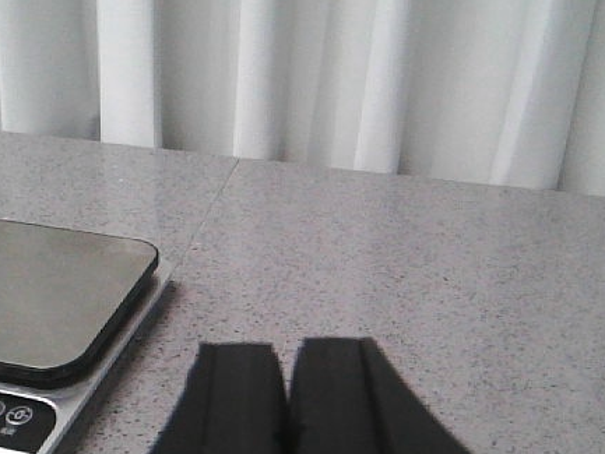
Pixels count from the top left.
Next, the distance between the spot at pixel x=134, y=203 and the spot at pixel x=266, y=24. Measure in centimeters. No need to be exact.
Roughly 22 cm.

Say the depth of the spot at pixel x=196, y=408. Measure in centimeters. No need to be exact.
Its depth is about 9 cm.

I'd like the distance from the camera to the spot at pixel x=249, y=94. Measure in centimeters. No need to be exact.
Somewhere near 70 cm.

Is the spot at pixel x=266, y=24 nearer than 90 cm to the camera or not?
Yes.

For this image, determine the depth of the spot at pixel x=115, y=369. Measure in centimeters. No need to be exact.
40 cm.

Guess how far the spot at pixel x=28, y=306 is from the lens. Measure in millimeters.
Maybe 386 mm.

